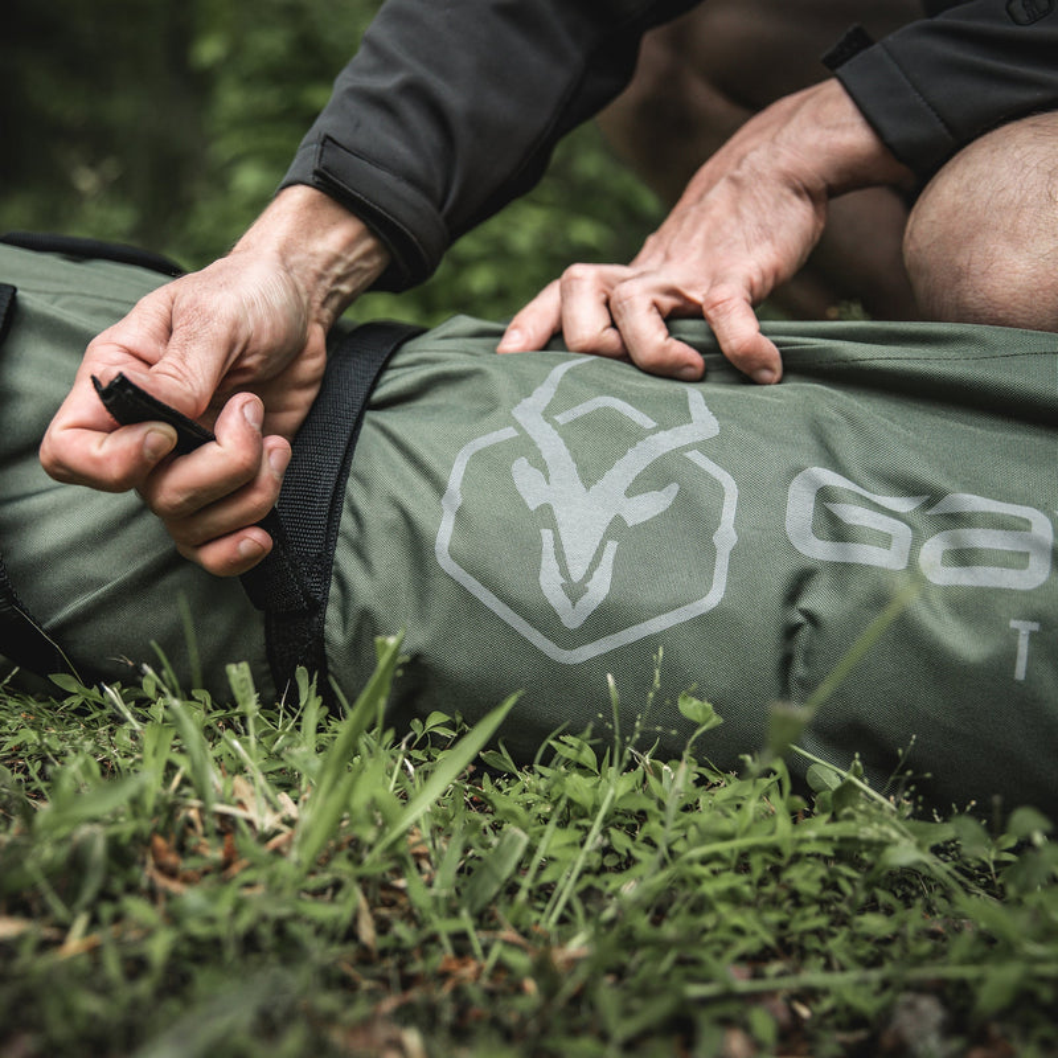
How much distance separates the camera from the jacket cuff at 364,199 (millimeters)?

797

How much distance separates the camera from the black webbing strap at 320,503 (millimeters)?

674

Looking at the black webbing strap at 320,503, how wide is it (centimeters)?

3.4

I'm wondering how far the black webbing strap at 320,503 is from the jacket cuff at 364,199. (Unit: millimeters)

234

